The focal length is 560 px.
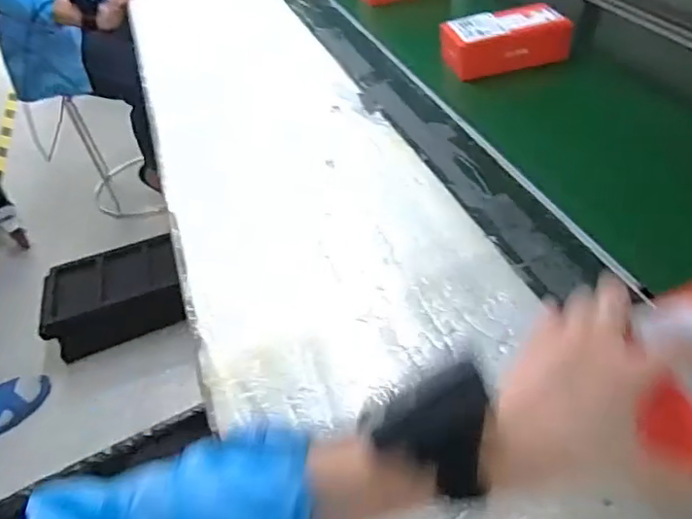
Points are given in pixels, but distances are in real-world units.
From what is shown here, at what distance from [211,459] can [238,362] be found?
210 mm

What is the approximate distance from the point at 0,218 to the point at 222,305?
62.21 inches

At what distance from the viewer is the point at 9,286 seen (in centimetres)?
178.5

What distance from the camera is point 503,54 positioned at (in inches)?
31.86

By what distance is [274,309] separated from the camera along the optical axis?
56.8 cm

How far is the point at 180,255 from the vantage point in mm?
660

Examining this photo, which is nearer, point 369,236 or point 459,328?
point 459,328

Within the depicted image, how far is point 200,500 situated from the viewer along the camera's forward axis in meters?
0.30

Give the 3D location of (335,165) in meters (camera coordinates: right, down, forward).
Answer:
(-0.010, -0.120, 0.711)

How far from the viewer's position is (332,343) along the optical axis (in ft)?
1.71

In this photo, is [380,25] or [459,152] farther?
[380,25]

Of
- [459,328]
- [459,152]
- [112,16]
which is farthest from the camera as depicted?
[112,16]

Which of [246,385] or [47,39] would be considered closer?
[246,385]

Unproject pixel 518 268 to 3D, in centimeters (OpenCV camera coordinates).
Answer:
(17.3, 0.9, 54.0)

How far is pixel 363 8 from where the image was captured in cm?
111.4

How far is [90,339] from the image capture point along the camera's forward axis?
1453 millimetres

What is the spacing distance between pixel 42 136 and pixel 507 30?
5.056 feet

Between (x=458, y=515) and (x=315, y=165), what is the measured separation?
45.5 centimetres

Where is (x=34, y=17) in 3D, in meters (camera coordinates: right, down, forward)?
(-0.728, -0.575, 1.387)

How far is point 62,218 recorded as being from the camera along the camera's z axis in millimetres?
1875

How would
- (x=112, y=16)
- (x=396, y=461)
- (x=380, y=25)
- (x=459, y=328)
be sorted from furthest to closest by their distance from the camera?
(x=112, y=16)
(x=380, y=25)
(x=459, y=328)
(x=396, y=461)

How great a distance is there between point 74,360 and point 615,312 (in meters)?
1.43

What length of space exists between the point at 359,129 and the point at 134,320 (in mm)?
950
